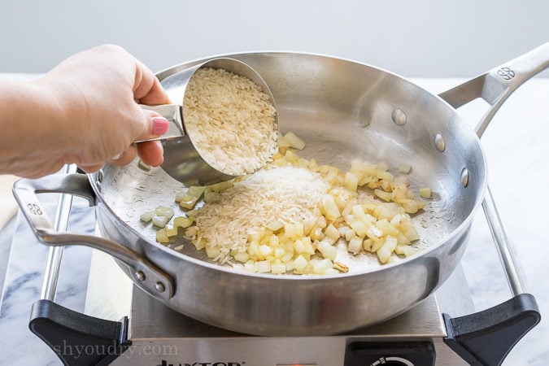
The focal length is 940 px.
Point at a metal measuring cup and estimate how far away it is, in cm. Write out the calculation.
Pixel: (177, 134)
Opposite edges: (174, 178), (221, 58)
Apparent size = √((221 − 174)² + (178 − 58)²) = 129 px
Real size ≈ 9.5 cm
Depth = focal length × real size ÷ apparent size = 940 × 9.5 ÷ 129 = 69.2 cm
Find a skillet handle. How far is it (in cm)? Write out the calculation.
Pixel: (62, 239)
Opposite edges: (18, 180), (172, 294)
Apparent size = √((172 − 18)² + (294 − 180)²) = 192 px
Real size ≈ 11.8 cm
Depth = focal length × real size ÷ apparent size = 940 × 11.8 ÷ 192 = 57.8 cm
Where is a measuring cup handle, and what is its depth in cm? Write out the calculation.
Pixel: (171, 118)
Opposite edges: (159, 106), (180, 137)
Apparent size = √((180 − 159)² + (137 − 106)²) = 37 px
Real size ≈ 2.6 cm
Depth = focal length × real size ÷ apparent size = 940 × 2.6 ÷ 37 = 66.1 cm
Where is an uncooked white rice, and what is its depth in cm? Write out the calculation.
Pixel: (259, 206)
Opposite edges: (201, 233), (321, 178)
Apparent size = √((321 − 201)² + (233 − 178)²) = 132 px
Real size ≈ 9.7 cm
Depth = focal length × real size ÷ apparent size = 940 × 9.7 ÷ 132 = 69.1 cm
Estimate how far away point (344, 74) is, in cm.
76.5
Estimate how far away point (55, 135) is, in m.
0.531
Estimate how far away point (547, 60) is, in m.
0.709
